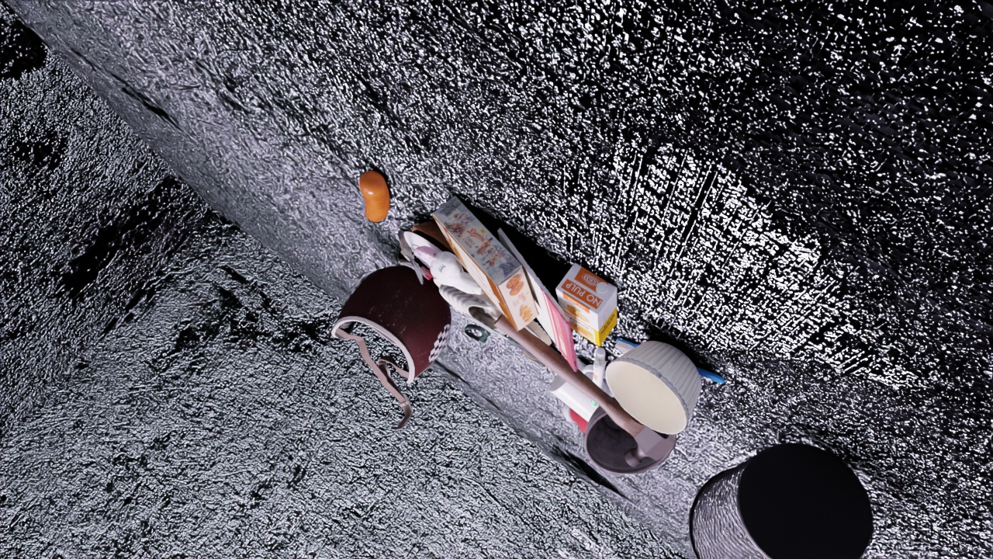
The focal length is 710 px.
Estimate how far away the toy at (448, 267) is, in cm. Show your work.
Opposite edges: (415, 249), (482, 293)
True span ≈ 12.0 cm
Span in the image = √((482 − 415)² + (293 − 249)²) = 80 px
Distance = focal length × true span ÷ span in the image = 710 × 12.0 ÷ 80 = 106.5 cm
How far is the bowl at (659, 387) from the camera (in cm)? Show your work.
Opposite edges: (609, 363), (686, 427)
True span ≈ 12.2 cm
Span in the image = √((686 − 609)² + (427 − 363)²) = 100 px
Distance = focal length × true span ÷ span in the image = 710 × 12.2 ÷ 100 = 86.6 cm
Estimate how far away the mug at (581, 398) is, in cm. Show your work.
Opposite edges: (554, 377), (593, 413)
True span ≈ 9.0 cm
Span in the image = √((593 − 554)² + (413 − 377)²) = 53 px
Distance = focal length × true span ÷ span in the image = 710 × 9.0 ÷ 53 = 120.6 cm
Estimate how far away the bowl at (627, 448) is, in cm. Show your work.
Opposite edges: (587, 425), (668, 457)
True span ≈ 14.1 cm
Span in the image = √((668 − 587)² + (457 − 425)²) = 87 px
Distance = focal length × true span ÷ span in the image = 710 × 14.1 ÷ 87 = 115.1 cm
